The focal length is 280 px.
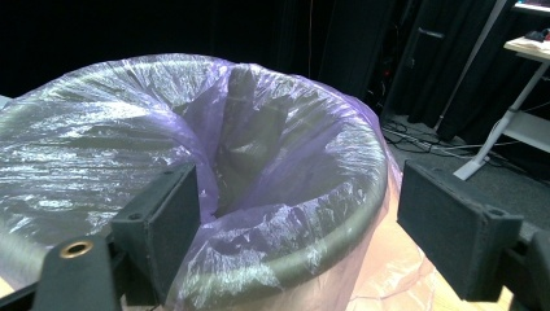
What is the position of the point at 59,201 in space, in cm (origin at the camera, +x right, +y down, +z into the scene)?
(-9.5, 2.0, 12.3)

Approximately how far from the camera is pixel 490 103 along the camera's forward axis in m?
1.706

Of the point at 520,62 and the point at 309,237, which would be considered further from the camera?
the point at 520,62

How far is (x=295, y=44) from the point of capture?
1.541m

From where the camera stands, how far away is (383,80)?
176.0 cm

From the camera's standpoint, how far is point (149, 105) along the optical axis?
20.1 cm

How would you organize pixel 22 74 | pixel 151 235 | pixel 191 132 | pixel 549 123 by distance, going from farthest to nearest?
pixel 549 123 > pixel 22 74 > pixel 191 132 > pixel 151 235

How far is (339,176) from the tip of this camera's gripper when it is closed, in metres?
0.048

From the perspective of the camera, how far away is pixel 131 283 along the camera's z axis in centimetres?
6.5

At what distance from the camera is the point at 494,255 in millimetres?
65

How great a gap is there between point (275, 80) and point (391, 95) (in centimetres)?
145.2

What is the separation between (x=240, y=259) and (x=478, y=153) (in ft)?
6.548

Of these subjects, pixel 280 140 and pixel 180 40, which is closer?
pixel 280 140

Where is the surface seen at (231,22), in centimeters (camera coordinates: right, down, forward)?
(-22.2, -68.9, 145.7)

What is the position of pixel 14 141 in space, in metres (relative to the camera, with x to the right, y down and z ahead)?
(-0.128, -0.007, 0.138)

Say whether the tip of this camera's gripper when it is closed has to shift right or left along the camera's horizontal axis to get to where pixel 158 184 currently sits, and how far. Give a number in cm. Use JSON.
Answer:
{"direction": "left", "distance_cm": 4.1}

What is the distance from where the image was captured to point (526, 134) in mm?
1494

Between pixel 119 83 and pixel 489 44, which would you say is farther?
pixel 489 44

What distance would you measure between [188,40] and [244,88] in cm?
134.4

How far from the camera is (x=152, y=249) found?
63mm

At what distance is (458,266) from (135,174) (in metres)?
0.148

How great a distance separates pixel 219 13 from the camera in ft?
4.623

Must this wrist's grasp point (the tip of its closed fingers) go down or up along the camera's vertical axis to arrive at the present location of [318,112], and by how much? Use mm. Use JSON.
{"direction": "up", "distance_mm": 40}

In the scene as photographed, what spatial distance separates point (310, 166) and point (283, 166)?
0.042 metres

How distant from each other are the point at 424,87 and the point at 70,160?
218.9cm

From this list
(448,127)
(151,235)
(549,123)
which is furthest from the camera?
(448,127)

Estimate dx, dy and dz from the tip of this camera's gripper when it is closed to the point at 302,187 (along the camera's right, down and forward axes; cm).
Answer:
(1.0, 1.4, 7.1)
